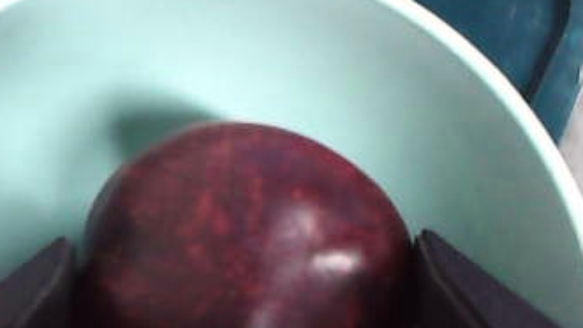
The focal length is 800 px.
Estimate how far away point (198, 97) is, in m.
0.164
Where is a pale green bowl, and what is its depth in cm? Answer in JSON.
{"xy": [250, 32], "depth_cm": 15.3}
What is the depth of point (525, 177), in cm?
13.4
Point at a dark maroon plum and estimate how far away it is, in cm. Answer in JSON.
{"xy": [243, 313], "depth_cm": 10.0}
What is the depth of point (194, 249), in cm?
10.4
